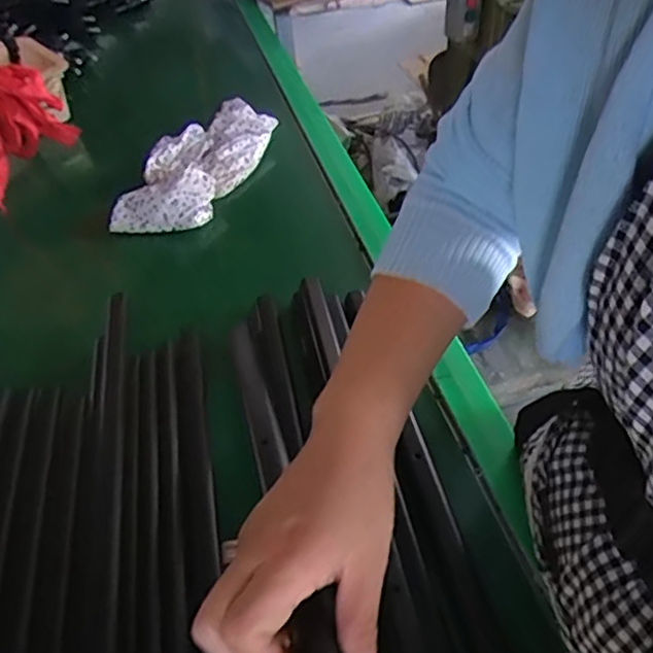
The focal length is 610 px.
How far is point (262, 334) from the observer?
0.602 m

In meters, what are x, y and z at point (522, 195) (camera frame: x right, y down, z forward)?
(0.107, -0.071, 0.332)

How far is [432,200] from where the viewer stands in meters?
0.388

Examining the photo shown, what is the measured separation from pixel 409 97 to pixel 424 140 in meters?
0.166

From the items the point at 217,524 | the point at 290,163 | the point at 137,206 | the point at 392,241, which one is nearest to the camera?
the point at 392,241

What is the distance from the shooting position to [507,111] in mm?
320

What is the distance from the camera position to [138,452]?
50.7 cm

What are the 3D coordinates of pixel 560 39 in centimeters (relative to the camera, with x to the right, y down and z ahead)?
(10.2, -12.5, 26.6)

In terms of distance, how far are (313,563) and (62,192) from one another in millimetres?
953

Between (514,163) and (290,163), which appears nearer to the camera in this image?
(514,163)

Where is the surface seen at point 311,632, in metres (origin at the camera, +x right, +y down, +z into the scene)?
(-0.007, 0.152, 0.303)

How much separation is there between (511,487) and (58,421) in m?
0.384

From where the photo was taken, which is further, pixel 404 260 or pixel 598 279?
pixel 404 260

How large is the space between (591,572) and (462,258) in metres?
0.191

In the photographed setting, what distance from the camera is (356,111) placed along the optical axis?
1992 millimetres

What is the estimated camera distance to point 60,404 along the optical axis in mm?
555

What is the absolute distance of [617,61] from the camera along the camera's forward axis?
0.248 m

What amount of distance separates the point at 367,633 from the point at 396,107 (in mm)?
1822

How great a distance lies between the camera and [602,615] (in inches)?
12.63

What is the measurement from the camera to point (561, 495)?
1.218ft

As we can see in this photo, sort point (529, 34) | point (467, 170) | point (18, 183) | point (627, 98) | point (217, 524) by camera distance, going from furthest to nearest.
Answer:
1. point (18, 183)
2. point (217, 524)
3. point (467, 170)
4. point (529, 34)
5. point (627, 98)

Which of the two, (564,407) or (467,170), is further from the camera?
(564,407)

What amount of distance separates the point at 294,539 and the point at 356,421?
7.1 cm
